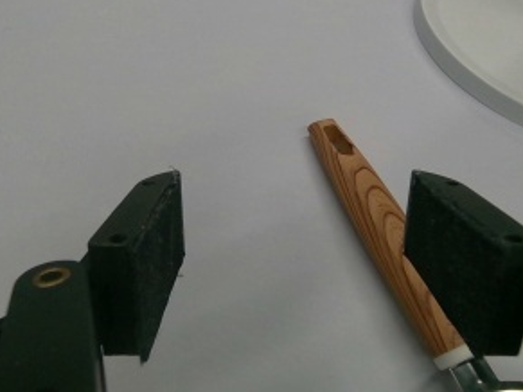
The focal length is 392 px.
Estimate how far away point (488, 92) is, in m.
0.23
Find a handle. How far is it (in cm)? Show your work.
Position in the image: (371, 213)
Endpoints: (324, 119), (454, 363)
Size in the image = √((454 − 324)² + (363 − 119)²) = 276 px
True size ≈ 11.9 cm
Depth = focal length × true size / size in the image = 392 × 11.9 / 276 = 16.9 cm
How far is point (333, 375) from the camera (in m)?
0.14
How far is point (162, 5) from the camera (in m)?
0.27
